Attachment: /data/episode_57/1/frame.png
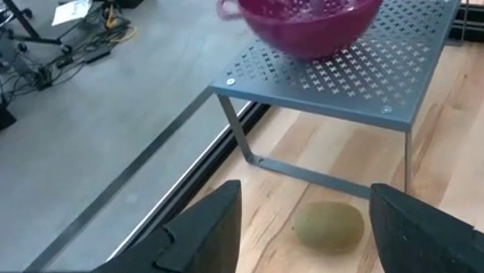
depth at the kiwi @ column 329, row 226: 14 inches.
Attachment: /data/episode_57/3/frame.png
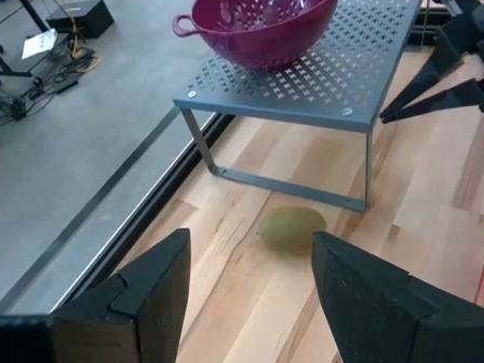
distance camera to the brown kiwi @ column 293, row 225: 14 inches.
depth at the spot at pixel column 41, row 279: 60 inches.
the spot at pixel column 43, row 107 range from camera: 99 inches.
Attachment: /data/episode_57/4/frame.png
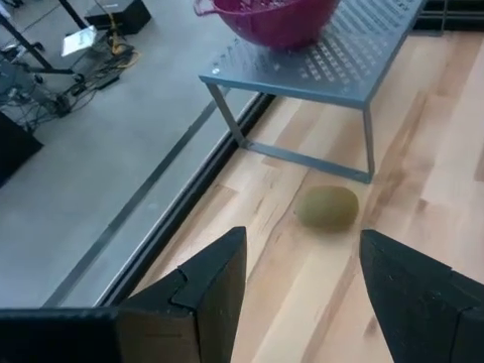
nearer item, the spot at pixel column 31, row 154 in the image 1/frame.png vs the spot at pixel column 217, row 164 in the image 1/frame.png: The spot at pixel column 217, row 164 in the image 1/frame.png.
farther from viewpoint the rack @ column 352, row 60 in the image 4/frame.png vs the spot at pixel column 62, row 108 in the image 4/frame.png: The spot at pixel column 62, row 108 in the image 4/frame.png.
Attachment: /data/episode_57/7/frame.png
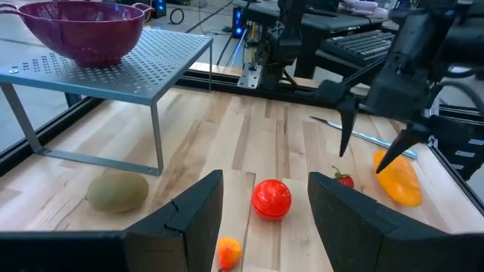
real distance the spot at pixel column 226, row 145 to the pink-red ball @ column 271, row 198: 7 inches.
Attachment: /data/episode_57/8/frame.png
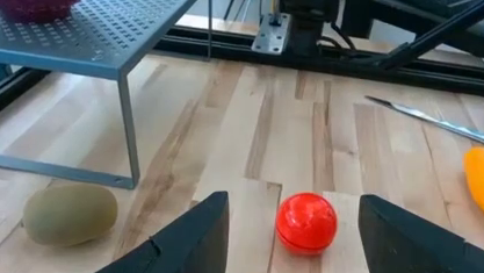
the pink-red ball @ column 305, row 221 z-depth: 12 inches.
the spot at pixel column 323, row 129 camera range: 19 inches.
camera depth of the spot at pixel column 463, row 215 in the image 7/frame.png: 15 inches.
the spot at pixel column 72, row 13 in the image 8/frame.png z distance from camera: 16 inches.
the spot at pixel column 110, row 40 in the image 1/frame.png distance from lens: 115 inches.
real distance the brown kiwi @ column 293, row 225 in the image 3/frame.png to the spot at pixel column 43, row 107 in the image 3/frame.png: 107 inches.
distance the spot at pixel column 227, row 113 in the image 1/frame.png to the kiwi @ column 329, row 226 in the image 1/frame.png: 8 inches.
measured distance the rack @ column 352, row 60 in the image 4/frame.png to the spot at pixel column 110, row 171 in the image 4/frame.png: 77 inches.
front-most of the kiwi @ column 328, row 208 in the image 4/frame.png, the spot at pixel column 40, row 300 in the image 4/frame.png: The kiwi @ column 328, row 208 in the image 4/frame.png.
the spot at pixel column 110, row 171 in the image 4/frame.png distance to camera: 81 inches.
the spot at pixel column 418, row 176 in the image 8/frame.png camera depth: 17 inches.
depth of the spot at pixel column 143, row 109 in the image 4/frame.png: 92 inches.
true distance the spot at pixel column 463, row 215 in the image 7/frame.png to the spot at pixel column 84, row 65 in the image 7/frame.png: 24 inches.
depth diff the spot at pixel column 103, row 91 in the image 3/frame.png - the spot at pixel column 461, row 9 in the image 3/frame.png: 86 inches.
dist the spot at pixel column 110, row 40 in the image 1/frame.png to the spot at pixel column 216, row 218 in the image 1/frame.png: 122 inches.
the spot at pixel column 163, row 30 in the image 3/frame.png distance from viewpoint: 111 inches.
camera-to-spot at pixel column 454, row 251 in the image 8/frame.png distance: 3 inches.
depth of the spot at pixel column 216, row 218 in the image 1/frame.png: 3 inches.
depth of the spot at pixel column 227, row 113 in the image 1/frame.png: 19 inches.
